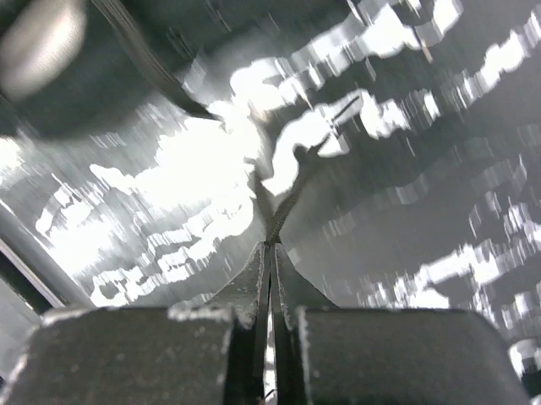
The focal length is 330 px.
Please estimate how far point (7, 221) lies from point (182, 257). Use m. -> Somewhere around 0.121 meters.
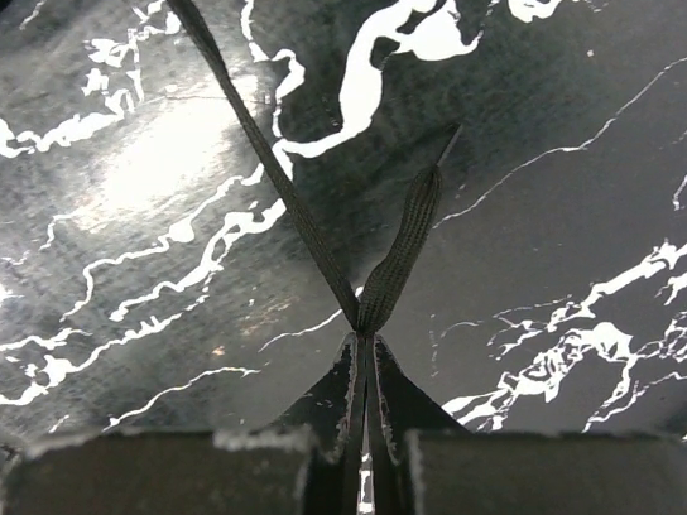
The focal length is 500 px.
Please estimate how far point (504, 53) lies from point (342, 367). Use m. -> Somewhere around 0.106 meters.
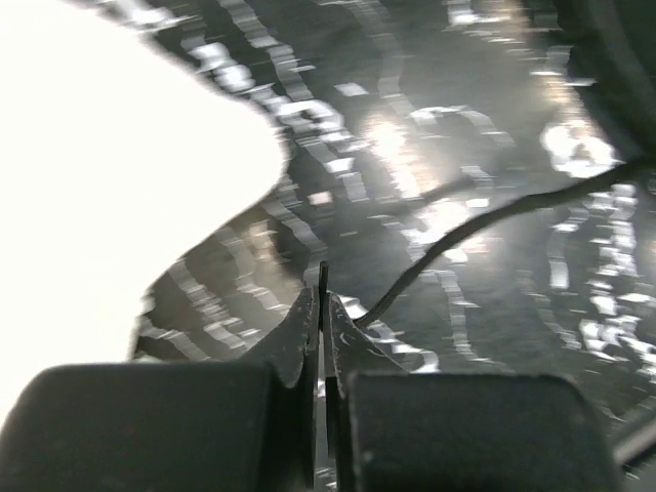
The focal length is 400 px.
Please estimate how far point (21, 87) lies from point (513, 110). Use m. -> Somewhere around 0.256 meters.
